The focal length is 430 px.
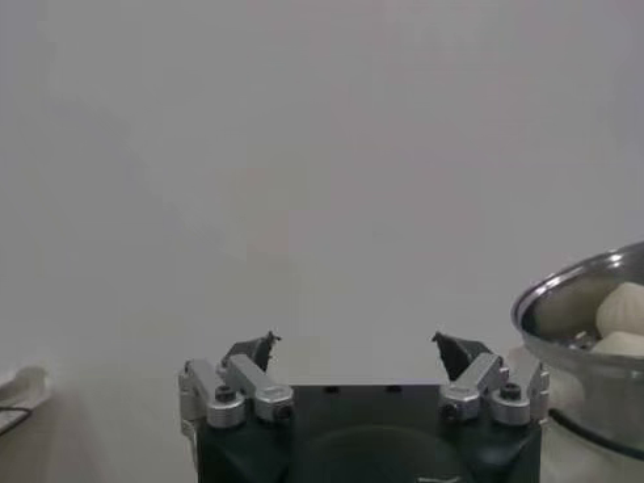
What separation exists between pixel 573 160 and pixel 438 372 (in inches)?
14.81

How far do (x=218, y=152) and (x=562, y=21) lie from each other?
0.532m

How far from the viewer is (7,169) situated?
0.658 m

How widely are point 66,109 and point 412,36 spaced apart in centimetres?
52.0

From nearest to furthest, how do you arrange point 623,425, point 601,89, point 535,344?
point 623,425 → point 535,344 → point 601,89

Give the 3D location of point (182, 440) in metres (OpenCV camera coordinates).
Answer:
(-0.225, 0.322, 0.701)

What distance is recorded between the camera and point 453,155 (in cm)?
62.9

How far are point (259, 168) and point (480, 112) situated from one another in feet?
1.098

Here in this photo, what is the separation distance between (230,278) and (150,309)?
136mm

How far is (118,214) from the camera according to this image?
2.158ft

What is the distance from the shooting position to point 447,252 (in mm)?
644

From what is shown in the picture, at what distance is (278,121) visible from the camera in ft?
2.080

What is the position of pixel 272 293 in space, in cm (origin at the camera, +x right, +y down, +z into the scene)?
(-7.6, 7.9, 66.2)

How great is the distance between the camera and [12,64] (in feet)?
2.105

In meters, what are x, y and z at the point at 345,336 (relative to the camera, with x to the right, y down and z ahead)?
(0.037, 0.147, 0.666)

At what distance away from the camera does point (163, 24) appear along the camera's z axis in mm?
628

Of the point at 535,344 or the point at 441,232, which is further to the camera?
the point at 441,232

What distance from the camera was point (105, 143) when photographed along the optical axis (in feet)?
2.125

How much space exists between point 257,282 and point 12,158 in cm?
41.3

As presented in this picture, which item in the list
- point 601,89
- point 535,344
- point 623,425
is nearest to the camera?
point 623,425

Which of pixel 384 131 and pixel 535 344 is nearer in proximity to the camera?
pixel 535 344

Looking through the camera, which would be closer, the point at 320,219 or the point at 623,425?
the point at 623,425

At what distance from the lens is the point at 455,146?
2.059 feet
